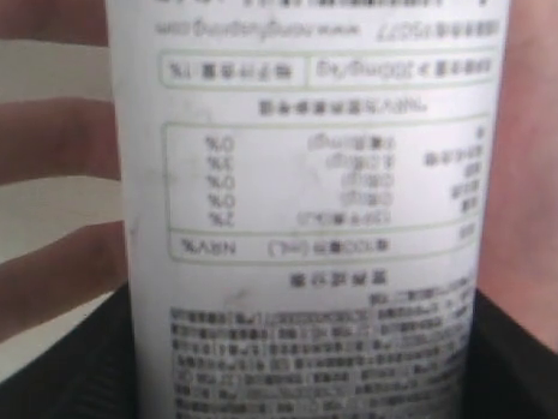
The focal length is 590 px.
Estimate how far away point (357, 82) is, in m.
0.074
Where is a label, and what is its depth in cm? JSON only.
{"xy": [310, 169], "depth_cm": 7.7}
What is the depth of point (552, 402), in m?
0.075
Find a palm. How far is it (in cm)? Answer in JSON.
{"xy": [550, 169], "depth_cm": 14.3}
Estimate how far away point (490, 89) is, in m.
0.083
